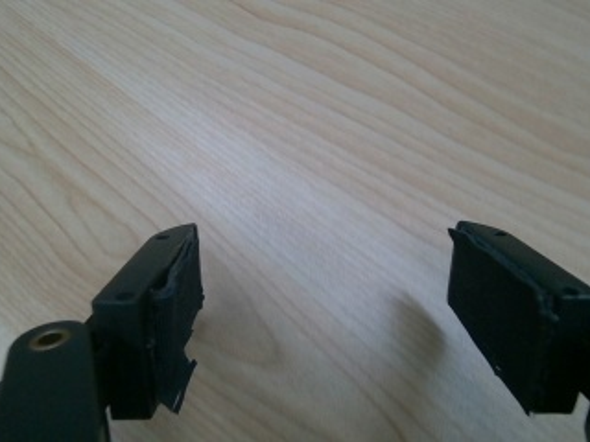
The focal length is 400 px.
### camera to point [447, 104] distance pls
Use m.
0.157

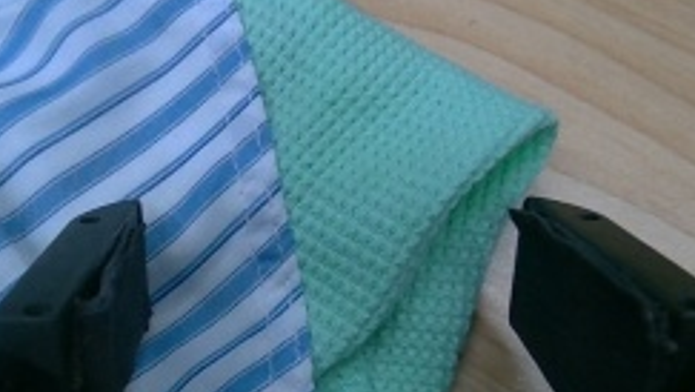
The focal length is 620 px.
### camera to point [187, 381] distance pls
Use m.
0.084

